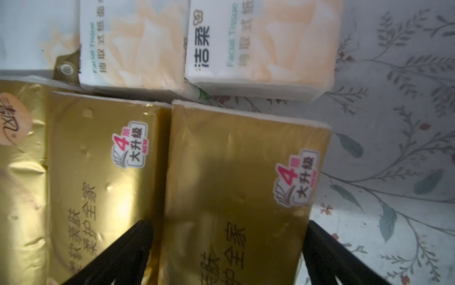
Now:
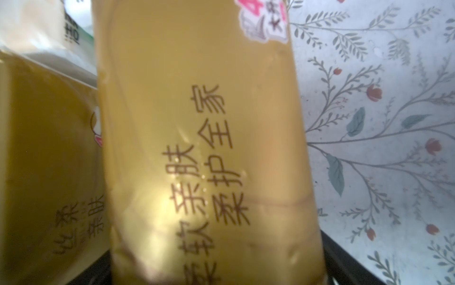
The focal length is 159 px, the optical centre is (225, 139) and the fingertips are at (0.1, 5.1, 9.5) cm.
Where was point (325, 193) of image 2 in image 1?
[370, 235]
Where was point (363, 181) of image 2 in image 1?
[414, 236]
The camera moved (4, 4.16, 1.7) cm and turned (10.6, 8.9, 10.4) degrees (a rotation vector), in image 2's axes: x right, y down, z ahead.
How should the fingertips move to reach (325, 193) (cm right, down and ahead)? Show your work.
Match in image 1: (370, 235)
Lens distortion: small, but non-square pixels can throw off triangulation
Estimated depth: about 12.4 cm
Right of the camera: about 7.8 cm
Down from the camera: about 3.9 cm
From the fingertips = (right, down, depth) - fingertips = (7.8, 3.9, 12.4) - (0.1, 5.1, 9.5) = (7.7, -1.2, 2.9) cm
If I closed now, would that point be between the fingertips? no
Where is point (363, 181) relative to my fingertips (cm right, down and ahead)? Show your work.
Match in image 1: (414, 236)
Lens distortion: small, but non-square pixels can throw off triangulation
Estimated depth: about 12.3 cm
Right of the camera: about 10.7 cm
Down from the camera: about 3.0 cm
From the fingertips = (right, down, depth) - fingertips = (10.7, 3.0, 12.3) - (0.1, 5.1, 9.5) = (10.6, -2.1, 2.8) cm
If I closed now, would that point be between the fingertips? no
